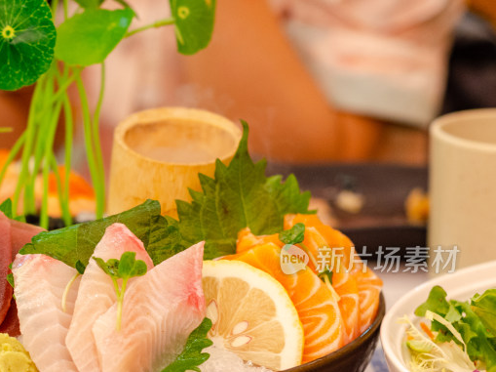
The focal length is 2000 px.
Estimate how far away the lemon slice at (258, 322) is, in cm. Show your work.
Opposite edges: (251, 265), (251, 364)
Physical size ≈ 4.6 cm
Apparent size = 364 − 265 = 99 px
Depth = focal length × physical size / apparent size = 2000 × 4.6 / 99 = 92.9 cm
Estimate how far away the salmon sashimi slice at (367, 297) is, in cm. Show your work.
Opposite edges: (358, 260), (365, 331)
Physical size ≈ 3.4 cm
Apparent size = √((365 − 358)² + (331 − 260)²) = 71 px
Depth = focal length × physical size / apparent size = 2000 × 3.4 / 71 = 95.8 cm
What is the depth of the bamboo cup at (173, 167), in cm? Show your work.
Opposite edges: (111, 150), (236, 150)
Physical size ≈ 6.4 cm
Apparent size = 236 − 111 = 125 px
Depth = focal length × physical size / apparent size = 2000 × 6.4 / 125 = 102.4 cm
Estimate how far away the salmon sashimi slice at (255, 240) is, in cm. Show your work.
Opposite edges: (235, 250), (282, 243)
Physical size ≈ 2.3 cm
Apparent size = √((282 − 235)² + (250 − 243)²) = 48 px
Depth = focal length × physical size / apparent size = 2000 × 2.3 / 48 = 95.8 cm
